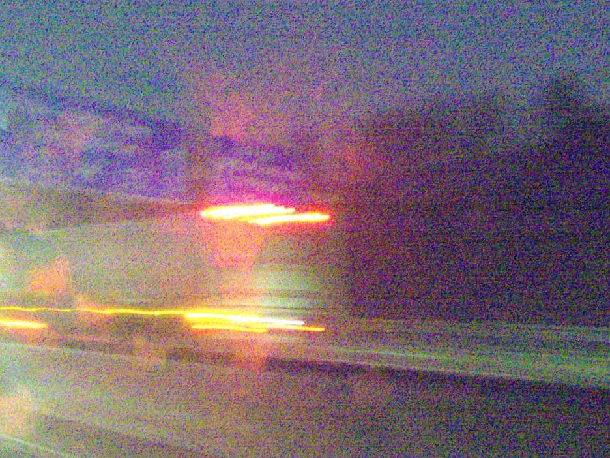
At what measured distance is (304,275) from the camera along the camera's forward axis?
49.6ft

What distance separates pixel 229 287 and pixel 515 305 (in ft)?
62.6

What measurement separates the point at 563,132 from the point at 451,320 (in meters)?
15.3

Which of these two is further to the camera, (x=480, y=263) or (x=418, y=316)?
(x=480, y=263)

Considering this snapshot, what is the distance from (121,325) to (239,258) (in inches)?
194

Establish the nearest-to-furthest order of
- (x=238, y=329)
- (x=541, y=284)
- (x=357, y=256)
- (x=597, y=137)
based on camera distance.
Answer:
(x=238, y=329) < (x=357, y=256) < (x=541, y=284) < (x=597, y=137)

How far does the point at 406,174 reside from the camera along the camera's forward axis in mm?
48459

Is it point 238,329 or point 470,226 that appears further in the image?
point 470,226

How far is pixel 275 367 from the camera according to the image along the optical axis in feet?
49.7

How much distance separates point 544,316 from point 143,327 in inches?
733

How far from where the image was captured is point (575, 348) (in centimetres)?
2473

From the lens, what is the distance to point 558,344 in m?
27.1

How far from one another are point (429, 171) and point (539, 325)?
22.8 meters

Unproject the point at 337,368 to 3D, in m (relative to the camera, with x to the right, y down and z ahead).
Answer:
(0.75, 3.07, 14.50)

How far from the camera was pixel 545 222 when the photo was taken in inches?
1442

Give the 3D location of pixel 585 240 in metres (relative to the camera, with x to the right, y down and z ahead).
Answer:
(14.61, 0.64, 34.43)

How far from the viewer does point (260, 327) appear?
15455 millimetres

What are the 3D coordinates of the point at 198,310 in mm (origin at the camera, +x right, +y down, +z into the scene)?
(-2819, 2121, 17053)

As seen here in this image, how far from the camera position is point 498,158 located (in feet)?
144

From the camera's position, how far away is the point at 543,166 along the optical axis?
138ft

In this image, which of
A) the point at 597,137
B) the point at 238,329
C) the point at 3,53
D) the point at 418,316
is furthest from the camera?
the point at 597,137

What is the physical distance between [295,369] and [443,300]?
21076 mm

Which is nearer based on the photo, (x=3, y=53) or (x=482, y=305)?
(x=3, y=53)
